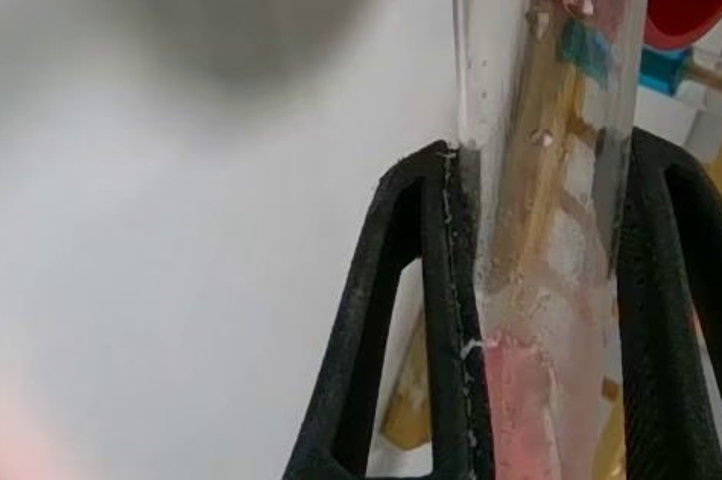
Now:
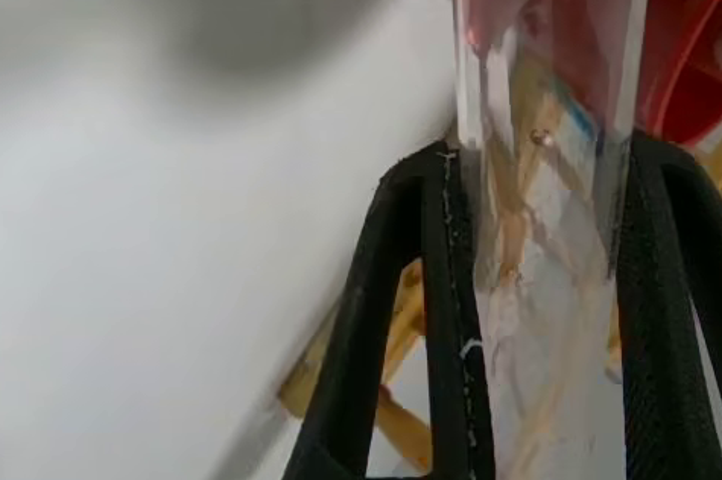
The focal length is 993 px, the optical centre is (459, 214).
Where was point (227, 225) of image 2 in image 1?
[269, 241]
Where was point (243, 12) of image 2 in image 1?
[227, 11]
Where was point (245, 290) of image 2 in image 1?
[308, 311]
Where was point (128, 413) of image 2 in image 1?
[216, 452]
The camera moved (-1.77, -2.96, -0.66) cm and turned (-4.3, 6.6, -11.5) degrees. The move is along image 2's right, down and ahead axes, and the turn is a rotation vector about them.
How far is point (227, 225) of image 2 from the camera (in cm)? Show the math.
Same point in image 1: (269, 241)
Lens distortion: small
Corrected for the turn = (269, 241) rotated by (4.3, -6.6, 11.5) degrees = (153, 115)
Shift in y = 115 - 225 = -110 px
Pixels from centre = 115 - 214 = -99 px
Depth = (focal length * move down - pixels from centre * move ahead) / shift = (993 * (-2.96) - (-99) * (-0.66)) / (-110) = (-2939.28 - 65.34) / (-110) = -3004.62 / (-110) = 27.3 cm
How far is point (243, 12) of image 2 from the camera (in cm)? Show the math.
Same point in image 1: (227, 11)
Lens distortion: small
Corrected for the turn = (227, 11) rotated by (4.3, -6.6, 11.5) degrees = (153, -132)
Shift in y = -132 - 12 = -144 px
Pixels from centre = -132 - 214 = -346 px
Depth = (focal length * move down - pixels from centre * move ahead) / shift = (993 * (-2.96) - (-346) * (-0.66)) / (-144) = (-2939.28 - 228.36) / (-144) = -3167.64 / (-144) = 22.0 cm
